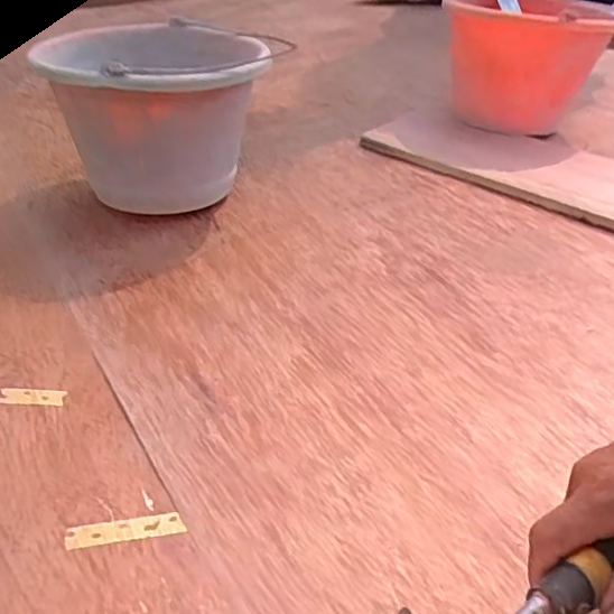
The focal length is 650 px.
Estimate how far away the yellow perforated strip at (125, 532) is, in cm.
42.1
